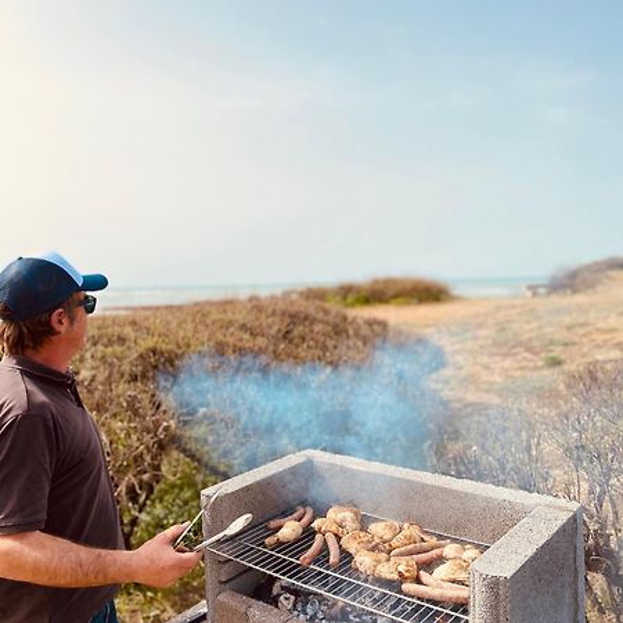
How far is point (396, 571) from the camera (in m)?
2.969
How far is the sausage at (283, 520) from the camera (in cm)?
356.8
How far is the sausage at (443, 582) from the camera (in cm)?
285.5
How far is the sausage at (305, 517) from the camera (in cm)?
358.2
